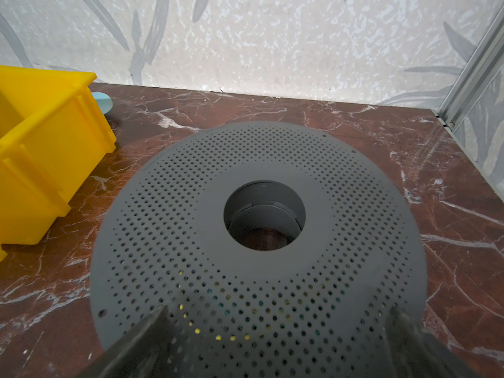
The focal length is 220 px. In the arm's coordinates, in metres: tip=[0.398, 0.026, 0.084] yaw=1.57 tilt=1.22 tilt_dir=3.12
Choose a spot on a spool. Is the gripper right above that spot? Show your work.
Spool: pixel (341, 204)
Going straight down, the gripper lands at: (271, 323)
Offset right in the image ≈ 0.049 m
Offset up in the image ≈ 0.069 m
Image right, in the arm's axes = (cos(yaw), sin(yaw)) = (cos(1.57), sin(1.57)) = (0.001, 1.000)
Image up, in the arm's axes = (-sin(yaw), cos(yaw)) = (-1.000, 0.001)
Move = offset right × image right + offset up × image up = 0.049 × (0.001, 1.000) + 0.069 × (-1.000, 0.001) = (-0.069, 0.049) m
Goal = tip + move = (0.398, 0.026) + (-0.069, 0.049) = (0.329, 0.075) m
Distance to move = √((-0.069)² + 0.049²) = 0.085 m
Lined up (within 0.02 m)? 0.085 ≥ 0.02, so no
